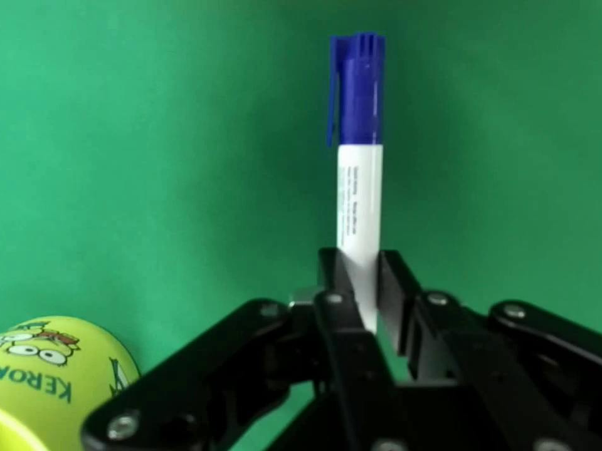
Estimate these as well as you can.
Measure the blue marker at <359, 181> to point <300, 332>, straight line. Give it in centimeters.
Approx. 6.4 cm

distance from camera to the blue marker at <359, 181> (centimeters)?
Approx. 16.3 cm

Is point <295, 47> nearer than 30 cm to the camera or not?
Yes

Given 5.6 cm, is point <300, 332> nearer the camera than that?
No

